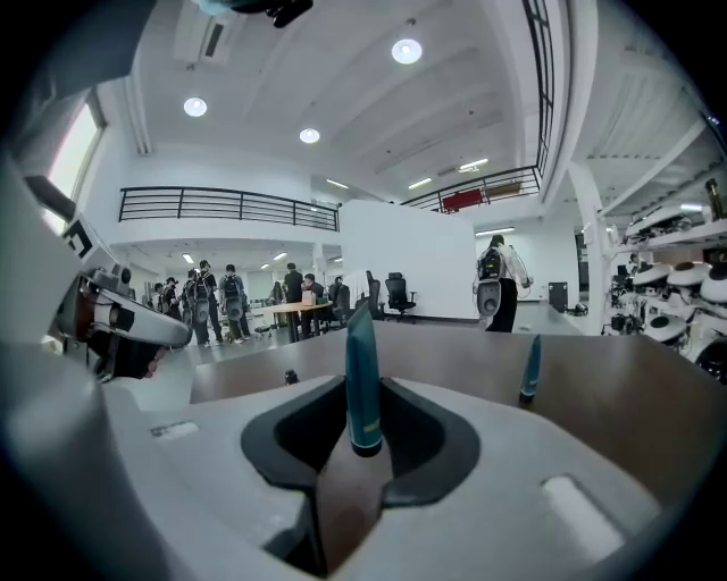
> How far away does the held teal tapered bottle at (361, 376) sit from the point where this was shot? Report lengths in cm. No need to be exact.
10 centimeters
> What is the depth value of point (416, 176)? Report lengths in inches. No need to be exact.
275 inches
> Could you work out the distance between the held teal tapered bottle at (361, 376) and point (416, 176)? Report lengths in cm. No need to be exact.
913 centimeters
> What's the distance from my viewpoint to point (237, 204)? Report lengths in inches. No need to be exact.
135 inches
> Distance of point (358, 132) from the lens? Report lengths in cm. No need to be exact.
442 centimeters
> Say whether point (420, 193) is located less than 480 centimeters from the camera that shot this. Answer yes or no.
no
